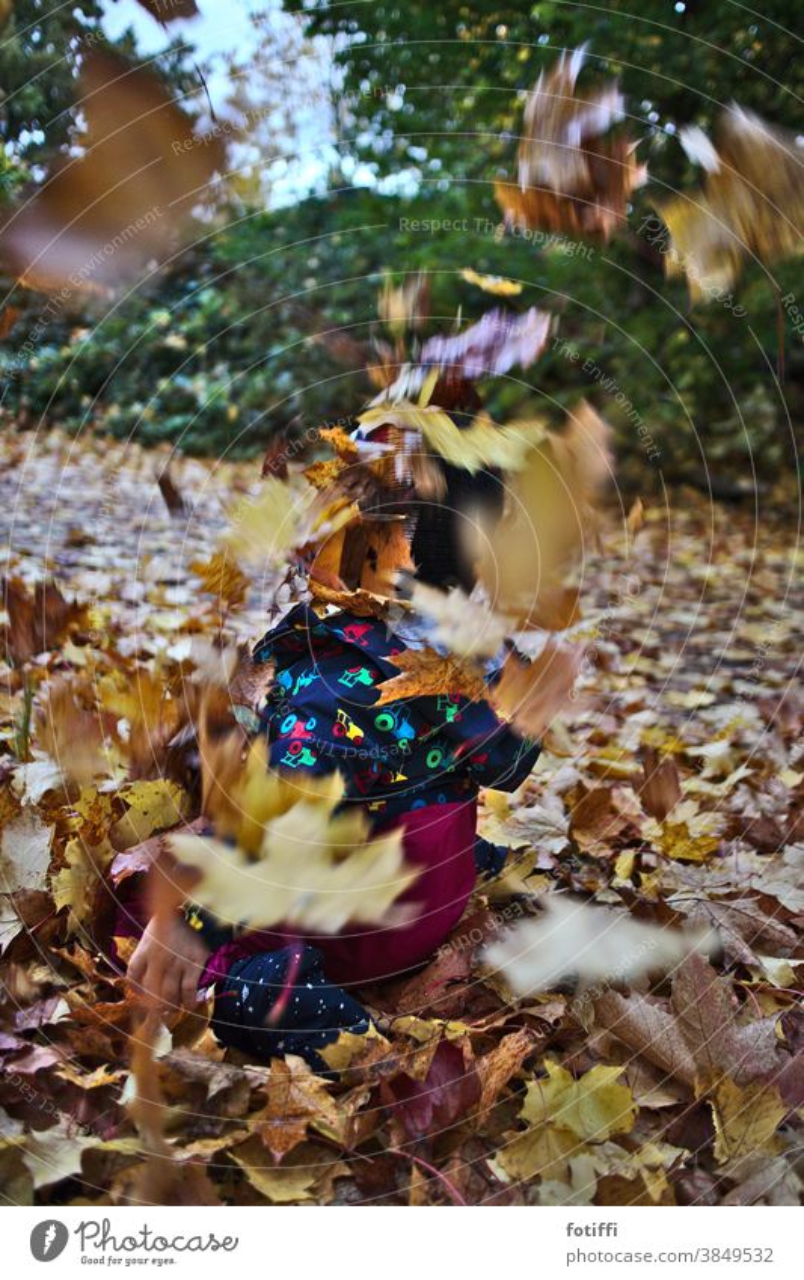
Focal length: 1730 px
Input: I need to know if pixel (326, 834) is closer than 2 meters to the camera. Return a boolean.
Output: true
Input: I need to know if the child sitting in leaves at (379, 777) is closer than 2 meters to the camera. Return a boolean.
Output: true
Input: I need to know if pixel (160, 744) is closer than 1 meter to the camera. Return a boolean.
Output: false
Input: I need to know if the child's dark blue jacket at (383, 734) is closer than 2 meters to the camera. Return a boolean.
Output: true
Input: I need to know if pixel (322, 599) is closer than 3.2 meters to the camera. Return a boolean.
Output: true
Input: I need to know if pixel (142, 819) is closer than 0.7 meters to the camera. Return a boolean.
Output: false
